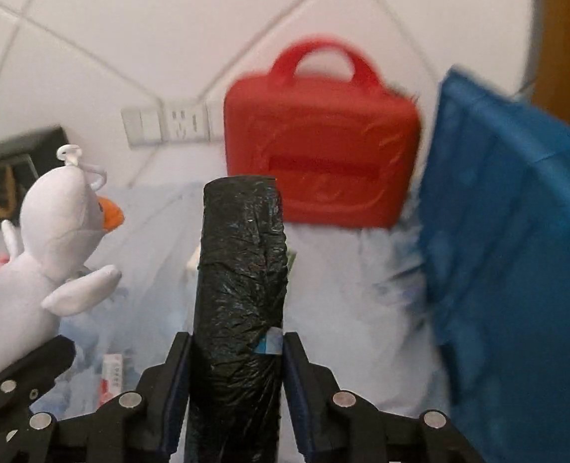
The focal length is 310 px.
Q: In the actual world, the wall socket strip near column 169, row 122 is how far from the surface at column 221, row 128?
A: 110 mm
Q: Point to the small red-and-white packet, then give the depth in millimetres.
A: column 111, row 376, 322 mm
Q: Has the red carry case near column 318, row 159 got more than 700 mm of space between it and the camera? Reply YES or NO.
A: NO
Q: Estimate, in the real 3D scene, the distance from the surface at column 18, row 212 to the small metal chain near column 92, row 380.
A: I can't answer that: there isn't a small metal chain in the photo.
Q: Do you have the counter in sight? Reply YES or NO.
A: YES
